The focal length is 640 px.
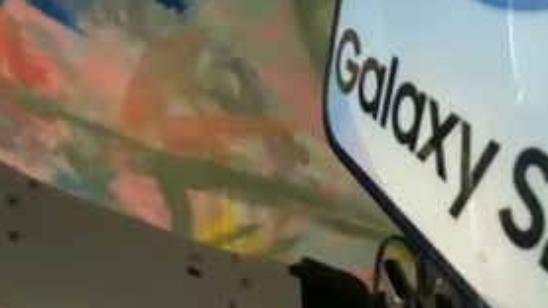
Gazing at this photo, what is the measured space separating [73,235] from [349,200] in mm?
863

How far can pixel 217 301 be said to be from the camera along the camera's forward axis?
35.6 centimetres

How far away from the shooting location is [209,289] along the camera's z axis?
0.355 m

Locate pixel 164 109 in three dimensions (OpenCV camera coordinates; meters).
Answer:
(-0.163, -0.067, 1.052)

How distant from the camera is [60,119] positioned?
3.565 ft

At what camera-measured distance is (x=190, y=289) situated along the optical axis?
1.152ft

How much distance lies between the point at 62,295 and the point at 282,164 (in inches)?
31.39

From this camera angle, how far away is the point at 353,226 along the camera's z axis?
120.8 cm

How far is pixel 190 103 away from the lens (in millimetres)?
1041

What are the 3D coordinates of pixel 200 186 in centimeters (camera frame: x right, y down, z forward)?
(-12.4, 5.9, 117.4)

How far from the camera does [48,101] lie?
1065 mm

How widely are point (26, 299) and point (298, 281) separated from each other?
14.5 centimetres

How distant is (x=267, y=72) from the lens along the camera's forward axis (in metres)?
0.981

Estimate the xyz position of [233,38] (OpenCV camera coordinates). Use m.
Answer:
(-0.051, -0.161, 0.945)

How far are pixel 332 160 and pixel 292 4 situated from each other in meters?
0.302

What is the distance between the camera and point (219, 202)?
3.938 ft
